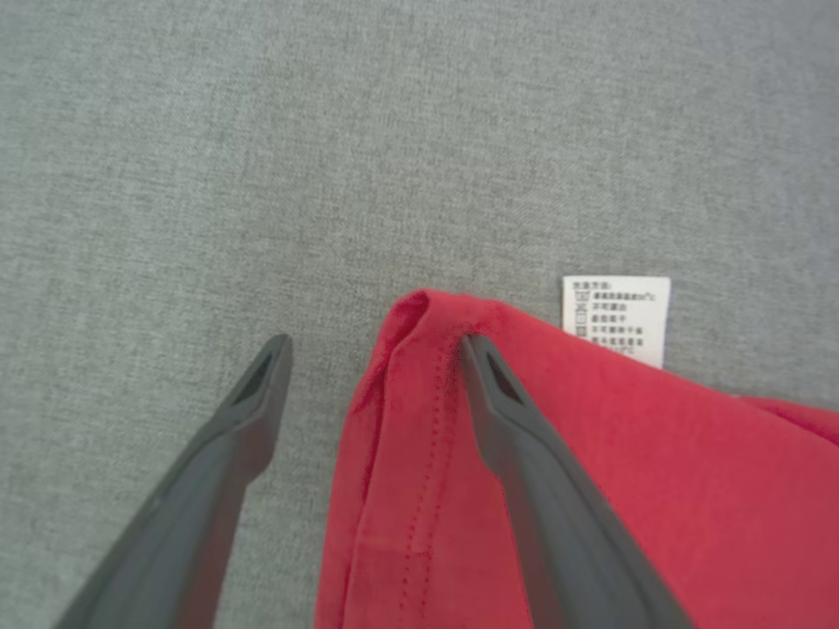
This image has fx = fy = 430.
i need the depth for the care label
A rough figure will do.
About 10 cm.
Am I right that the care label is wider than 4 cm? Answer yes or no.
no
